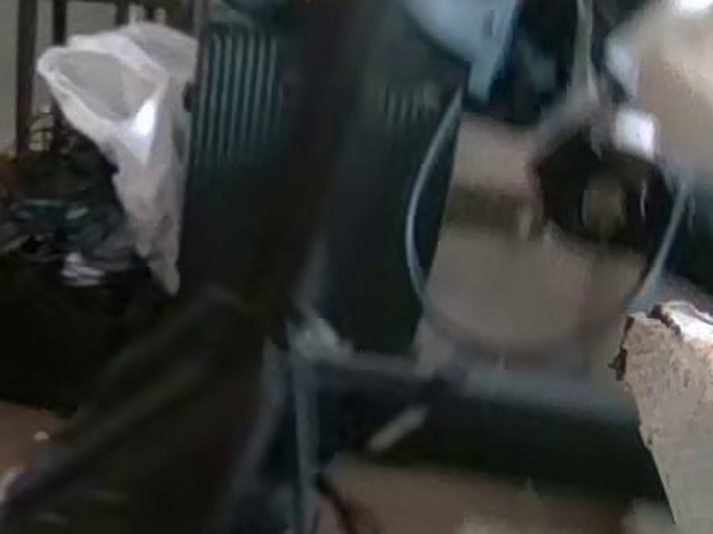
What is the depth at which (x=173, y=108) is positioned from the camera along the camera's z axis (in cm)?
177.1

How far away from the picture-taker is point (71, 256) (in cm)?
168.9

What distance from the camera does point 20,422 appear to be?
172.2 cm

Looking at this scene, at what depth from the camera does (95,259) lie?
1.714m

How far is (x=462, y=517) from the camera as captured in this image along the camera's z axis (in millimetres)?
1700
